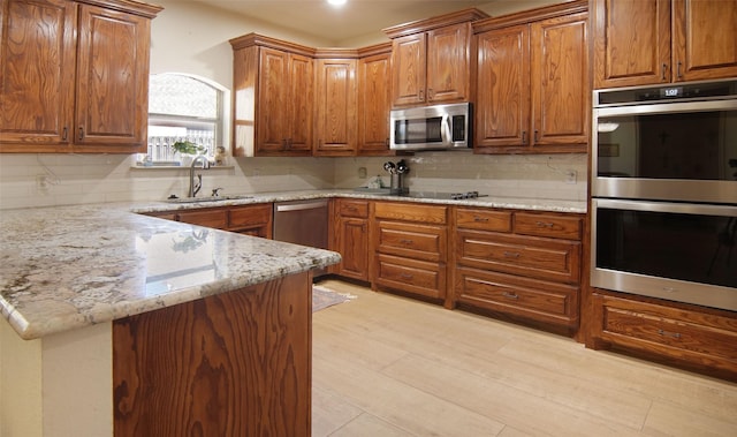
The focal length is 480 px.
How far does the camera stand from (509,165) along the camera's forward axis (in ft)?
13.8

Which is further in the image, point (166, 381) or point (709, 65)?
point (709, 65)

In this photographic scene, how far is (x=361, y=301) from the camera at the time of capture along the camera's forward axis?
13.6ft

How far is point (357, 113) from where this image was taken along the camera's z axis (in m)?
4.93

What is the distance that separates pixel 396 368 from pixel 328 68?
3.28 m

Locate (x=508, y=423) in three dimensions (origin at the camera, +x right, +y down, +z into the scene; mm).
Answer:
(651, 954, 2215)

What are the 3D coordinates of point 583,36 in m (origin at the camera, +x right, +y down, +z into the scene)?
(1.56, -1.32, 3.46)

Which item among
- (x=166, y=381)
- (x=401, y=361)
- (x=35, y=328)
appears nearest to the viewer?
(x=35, y=328)

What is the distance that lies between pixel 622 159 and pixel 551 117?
827 millimetres

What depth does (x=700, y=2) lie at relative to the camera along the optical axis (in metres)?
2.62

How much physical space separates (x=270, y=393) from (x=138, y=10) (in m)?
3.26

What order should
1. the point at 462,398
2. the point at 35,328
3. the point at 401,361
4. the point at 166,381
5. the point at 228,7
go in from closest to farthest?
the point at 35,328, the point at 166,381, the point at 462,398, the point at 401,361, the point at 228,7

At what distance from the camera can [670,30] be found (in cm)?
273

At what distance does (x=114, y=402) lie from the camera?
3.31 ft

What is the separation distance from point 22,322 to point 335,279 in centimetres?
411

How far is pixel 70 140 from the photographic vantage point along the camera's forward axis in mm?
3242

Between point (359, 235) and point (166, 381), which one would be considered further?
point (359, 235)

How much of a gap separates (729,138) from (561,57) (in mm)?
1359

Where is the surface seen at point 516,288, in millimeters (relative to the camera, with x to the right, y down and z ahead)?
(1095, 520, 3521)

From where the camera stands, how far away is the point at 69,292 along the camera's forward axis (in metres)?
1.02

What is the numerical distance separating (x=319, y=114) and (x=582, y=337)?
322cm

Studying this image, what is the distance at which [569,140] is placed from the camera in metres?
3.53

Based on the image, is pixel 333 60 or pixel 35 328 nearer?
pixel 35 328
